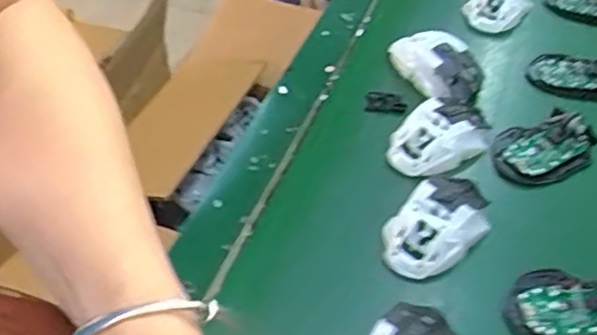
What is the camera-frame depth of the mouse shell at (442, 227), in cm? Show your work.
Edge pixels: (476, 185), (392, 271)
Real span across the view ≈ 10.2 cm
Apparent span = √((476 - 392)² + (271 - 185)²) = 120 px
Focal length ≈ 680 px
Depth = focal length · real span / apparent span = 680 · 10.2 / 120 = 57.8 cm
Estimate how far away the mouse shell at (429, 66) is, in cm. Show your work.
Edge pixels: (392, 65), (479, 65)
Real span across the view ≈ 9.3 cm
Apparent span = 479 - 392 = 87 px
Depth = focal length · real span / apparent span = 680 · 9.3 / 87 = 72.7 cm
